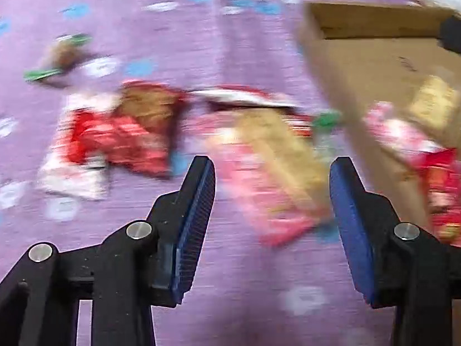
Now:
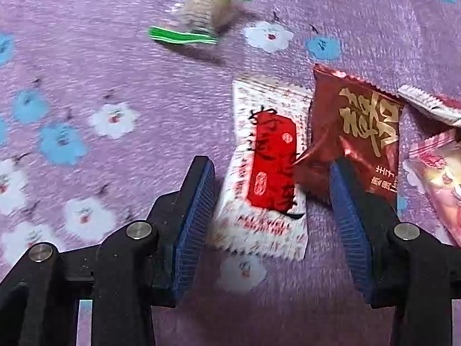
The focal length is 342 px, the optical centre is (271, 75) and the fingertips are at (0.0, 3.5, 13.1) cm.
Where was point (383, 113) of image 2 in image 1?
[158, 101]
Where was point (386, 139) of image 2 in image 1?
[156, 117]
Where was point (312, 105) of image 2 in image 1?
[116, 104]
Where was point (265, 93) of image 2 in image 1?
[83, 99]
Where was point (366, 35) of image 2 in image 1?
[177, 54]
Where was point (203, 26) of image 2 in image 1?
[51, 67]
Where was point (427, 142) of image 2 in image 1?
[205, 118]
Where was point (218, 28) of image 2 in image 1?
[65, 67]
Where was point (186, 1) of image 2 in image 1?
[45, 52]
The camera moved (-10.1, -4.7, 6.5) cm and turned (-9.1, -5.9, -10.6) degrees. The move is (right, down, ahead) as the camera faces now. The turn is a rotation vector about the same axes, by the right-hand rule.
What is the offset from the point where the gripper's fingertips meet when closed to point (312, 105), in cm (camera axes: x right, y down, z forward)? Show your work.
Match in image 1: (116, 104)
Lens distortion: too large to triangulate
Depth ~ 14.6 cm
Right of the camera = (x - centre x) * depth / focal length = (312 - 271) * 14.6 / 342 = 1.8 cm
Down from the camera = (y - centre y) * depth / focal length = (105 - 75) * 14.6 / 342 = 1.3 cm
From the fingertips = (right, down, depth) - fingertips = (1.8, 1.3, 14.6) - (0.0, 3.5, 13.1) = (1.8, -2.2, 1.5) cm
If I closed now, would that point be between the fingertips? no
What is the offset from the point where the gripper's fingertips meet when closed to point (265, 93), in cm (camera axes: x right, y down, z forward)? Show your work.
Match in image 1: (83, 99)
Lens distortion: too large to triangulate
Depth ~ 15.3 cm
Right of the camera = (x - centre x) * depth / focal length = (265 - 271) * 15.3 / 342 = -0.3 cm
Down from the camera = (y - centre y) * depth / focal length = (93 - 75) * 15.3 / 342 = 0.8 cm
From the fingertips = (right, down, depth) - fingertips = (-0.3, 0.8, 15.3) - (0.0, 3.5, 13.1) = (-0.3, -2.7, 2.2) cm
If I closed now, would that point be between the fingertips? no
